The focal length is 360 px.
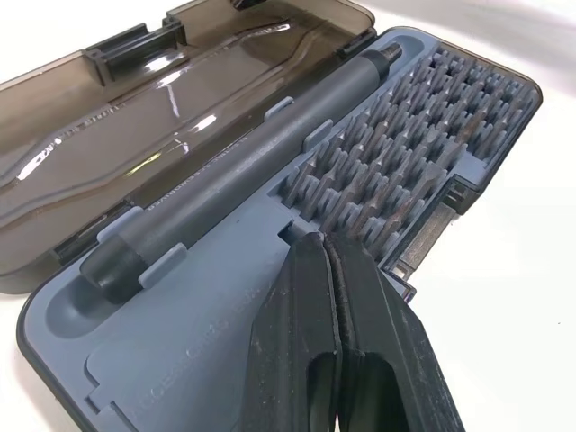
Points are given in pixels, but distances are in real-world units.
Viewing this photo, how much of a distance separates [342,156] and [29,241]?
11.5 centimetres

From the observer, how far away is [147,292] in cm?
10.8

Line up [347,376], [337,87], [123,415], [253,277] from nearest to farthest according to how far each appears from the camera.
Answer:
[347,376] → [123,415] → [253,277] → [337,87]

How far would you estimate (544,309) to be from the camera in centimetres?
12.1

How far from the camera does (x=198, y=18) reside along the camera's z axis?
0.640ft

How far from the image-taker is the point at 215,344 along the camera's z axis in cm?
9.8

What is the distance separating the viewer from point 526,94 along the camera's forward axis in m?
0.171

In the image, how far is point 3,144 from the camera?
15.0 cm

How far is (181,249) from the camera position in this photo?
11.2 centimetres

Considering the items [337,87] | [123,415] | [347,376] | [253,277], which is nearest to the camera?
[347,376]

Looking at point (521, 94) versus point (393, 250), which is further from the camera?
point (521, 94)

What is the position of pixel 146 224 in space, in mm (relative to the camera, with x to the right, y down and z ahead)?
(-46, 2, 113)

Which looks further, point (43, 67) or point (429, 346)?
point (43, 67)

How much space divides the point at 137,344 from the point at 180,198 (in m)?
0.048

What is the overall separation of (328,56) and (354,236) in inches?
4.18

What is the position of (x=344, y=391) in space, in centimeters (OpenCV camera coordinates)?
(1.0, 3.1, 6.2)

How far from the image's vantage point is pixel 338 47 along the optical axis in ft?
0.612

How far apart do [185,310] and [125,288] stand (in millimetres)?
19

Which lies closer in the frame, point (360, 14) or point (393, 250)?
point (393, 250)

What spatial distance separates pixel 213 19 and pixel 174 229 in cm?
14.4

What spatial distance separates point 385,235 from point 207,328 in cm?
6.9

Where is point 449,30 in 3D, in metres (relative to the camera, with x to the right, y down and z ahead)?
(0.098, -0.114, 0.213)

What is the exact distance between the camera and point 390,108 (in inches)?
6.43
